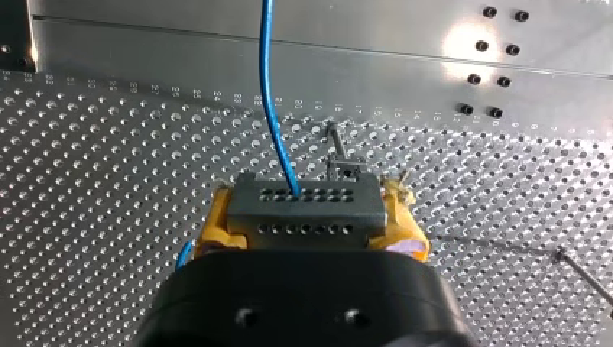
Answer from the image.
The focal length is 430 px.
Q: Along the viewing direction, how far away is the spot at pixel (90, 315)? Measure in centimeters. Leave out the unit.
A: 51.9
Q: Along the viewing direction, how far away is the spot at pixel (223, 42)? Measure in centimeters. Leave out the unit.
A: 41.4
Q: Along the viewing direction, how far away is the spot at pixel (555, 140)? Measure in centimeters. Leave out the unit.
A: 45.6
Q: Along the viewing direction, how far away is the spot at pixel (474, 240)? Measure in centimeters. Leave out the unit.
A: 49.7
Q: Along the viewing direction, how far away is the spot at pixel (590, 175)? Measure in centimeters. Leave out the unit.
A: 47.0
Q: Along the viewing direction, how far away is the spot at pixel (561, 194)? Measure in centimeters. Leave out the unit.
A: 47.7
